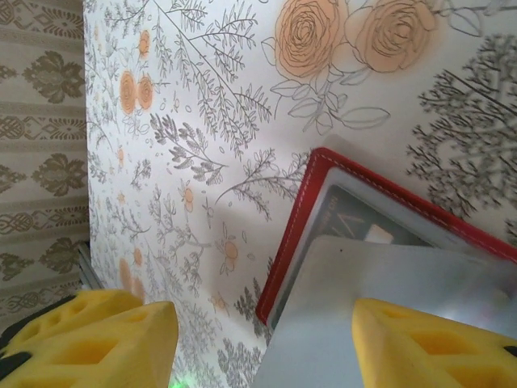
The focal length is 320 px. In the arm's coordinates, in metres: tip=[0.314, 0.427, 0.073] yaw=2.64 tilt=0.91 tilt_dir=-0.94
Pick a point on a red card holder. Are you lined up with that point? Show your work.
Red card holder: pixel (324, 159)
Going straight down, the gripper lands at: (313, 292)
Offset right in the picture ≈ -0.019 m (as if seen from straight overhead; perspective puts the point's pixel right of the landing spot)
Offset up in the picture ≈ 0.044 m
Picture right, in the arm's axes = (cos(yaw), sin(yaw)) = (cos(2.64), sin(2.64)) = (-0.877, 0.481)
Picture up, in the arm's axes = (-sin(yaw), cos(yaw)) = (-0.481, -0.877)
Move = offset right × picture right + offset up × picture up = -0.019 × (-0.877, 0.481) + 0.044 × (-0.481, -0.877) = (-0.005, -0.048) m
New position = tip + move = (0.314, 0.427) + (-0.005, -0.048) = (0.309, 0.379) m
Length of the move = √((-0.005)² + (-0.048)²) = 0.048 m
Lined up (within 0.02 m)? 0.048 ≥ 0.02, so no
